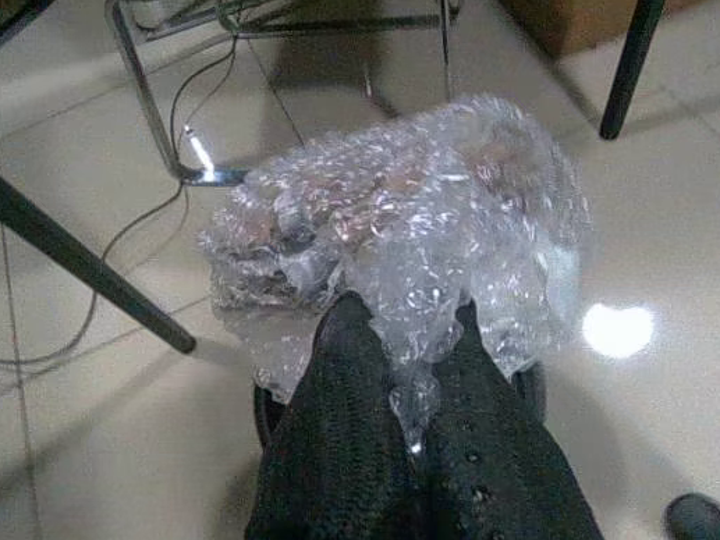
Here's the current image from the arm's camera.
Next: the surface at column 252, row 187 or the bubble wrap at column 405, row 227, which is closer to the camera?
bubble wrap at column 405, row 227
I want to know how far the surface at column 506, row 244 is from the camera. Answer in mm. Roughly is fine. Leave out the unit.
107
Give me the depth of the surface at column 623, row 279. Answer in mm. Roughly is fine. Leave out the unit.
746
How far into the scene is the surface at column 621, row 421, counting from the camera? Answer in mm. Roughly is fine. Leave out the unit.
669
what is the distance from camera to the surface at column 256, row 441 minus the distance to the surface at column 385, row 334
Answer in mm. Roughly is fine. Leave out the unit.
648
In the actual world, the surface at column 623, row 279 is how far from the bubble wrap at column 405, row 227? Answer in mm. Roughly is fine. Leave out the unit.
728
